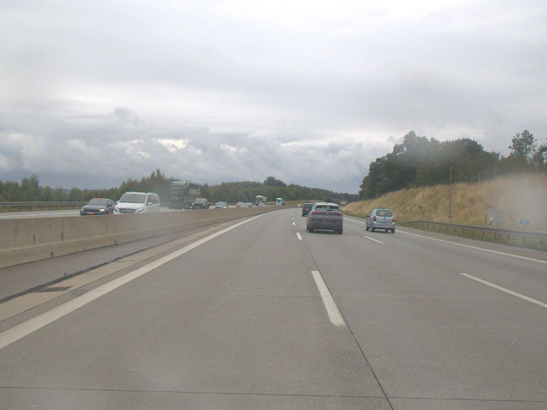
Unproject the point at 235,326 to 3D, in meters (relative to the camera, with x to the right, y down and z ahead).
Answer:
(-0.47, 1.41, 7.37)

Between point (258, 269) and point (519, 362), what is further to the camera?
point (258, 269)

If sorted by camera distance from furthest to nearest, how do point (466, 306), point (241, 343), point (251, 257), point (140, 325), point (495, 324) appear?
point (251, 257) > point (466, 306) > point (495, 324) > point (140, 325) > point (241, 343)

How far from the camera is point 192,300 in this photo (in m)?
9.21

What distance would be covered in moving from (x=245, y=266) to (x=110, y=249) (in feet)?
18.9

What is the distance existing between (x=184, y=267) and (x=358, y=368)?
8.51 meters

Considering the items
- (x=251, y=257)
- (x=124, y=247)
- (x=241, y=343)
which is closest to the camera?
(x=241, y=343)

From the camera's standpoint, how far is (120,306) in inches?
339

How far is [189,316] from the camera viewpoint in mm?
7981

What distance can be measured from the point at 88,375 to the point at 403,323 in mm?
4220

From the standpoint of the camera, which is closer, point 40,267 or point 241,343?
point 241,343

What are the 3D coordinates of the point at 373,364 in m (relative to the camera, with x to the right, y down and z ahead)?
(0.97, 1.47, 5.82)

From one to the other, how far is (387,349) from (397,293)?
13.5ft

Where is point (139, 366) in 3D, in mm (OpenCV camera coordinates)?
(-1238, 1417, 5567)

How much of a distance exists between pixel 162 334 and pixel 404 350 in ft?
8.90

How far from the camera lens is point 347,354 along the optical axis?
6.13 metres

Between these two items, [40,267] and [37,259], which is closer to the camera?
[40,267]

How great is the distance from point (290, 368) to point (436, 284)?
281 inches

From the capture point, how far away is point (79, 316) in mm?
7828

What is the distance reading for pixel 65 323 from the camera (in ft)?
24.2

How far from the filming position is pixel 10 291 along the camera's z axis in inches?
383

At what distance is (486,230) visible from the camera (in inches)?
1360

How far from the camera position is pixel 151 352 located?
6.03 m
